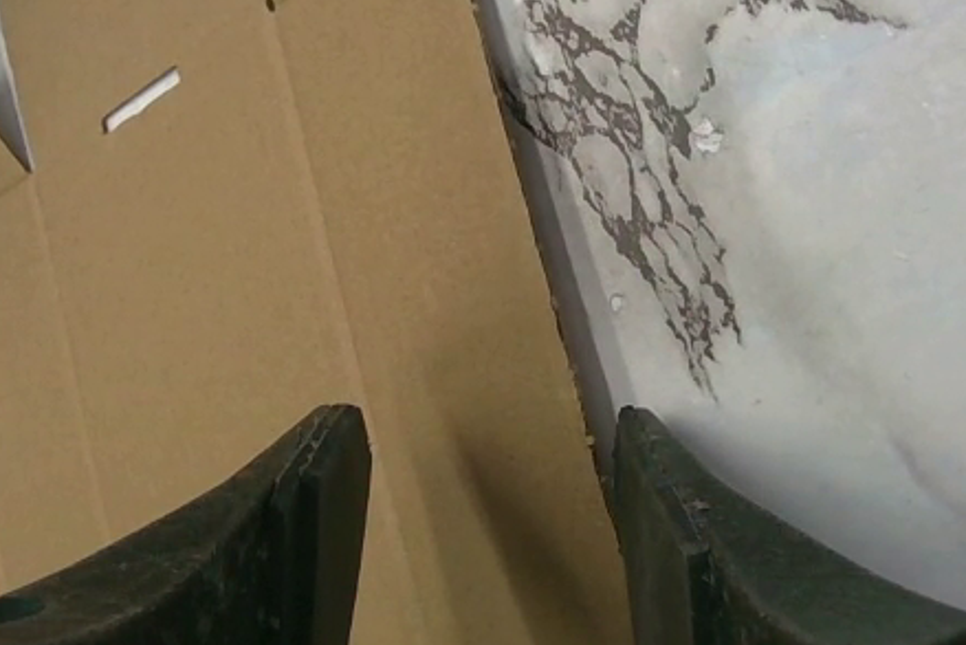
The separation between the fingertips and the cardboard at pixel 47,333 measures 14.2 cm.
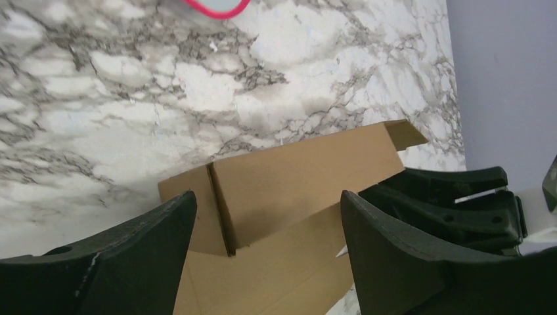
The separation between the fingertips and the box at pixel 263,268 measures 14.9 cm.
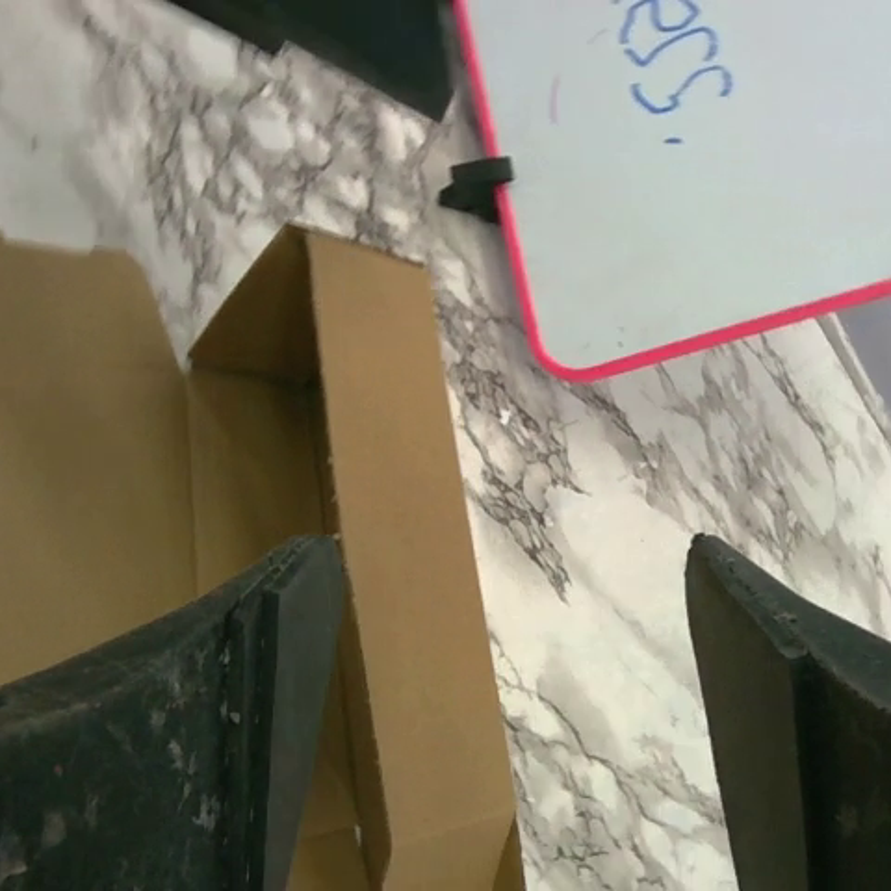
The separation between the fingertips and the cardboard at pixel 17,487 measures 20.4 cm.
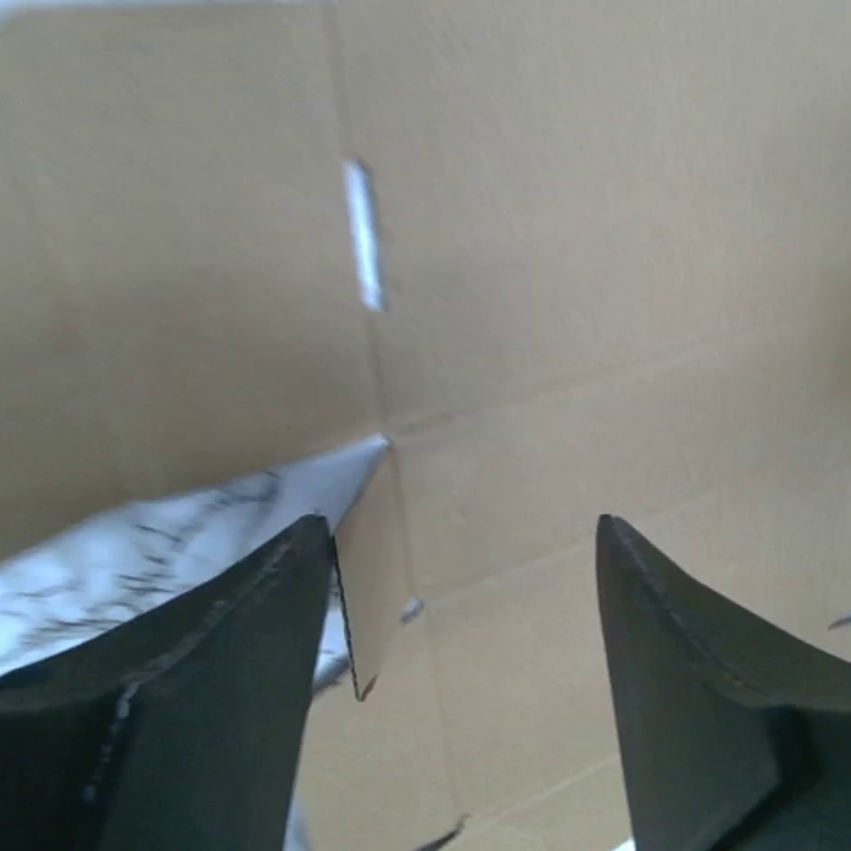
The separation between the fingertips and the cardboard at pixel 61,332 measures 8.2 cm.
